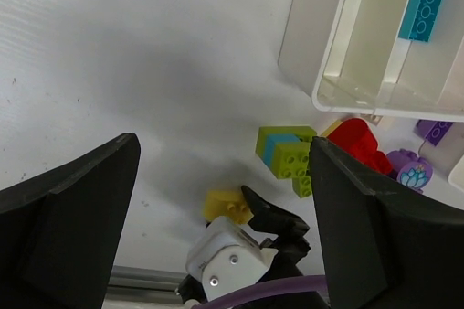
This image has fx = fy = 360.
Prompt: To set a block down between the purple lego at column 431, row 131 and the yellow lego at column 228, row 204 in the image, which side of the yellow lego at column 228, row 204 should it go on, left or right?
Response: right

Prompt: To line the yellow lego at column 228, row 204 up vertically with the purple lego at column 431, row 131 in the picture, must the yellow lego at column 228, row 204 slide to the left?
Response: no

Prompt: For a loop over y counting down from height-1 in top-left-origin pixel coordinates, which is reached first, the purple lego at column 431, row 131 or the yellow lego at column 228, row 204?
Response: the yellow lego

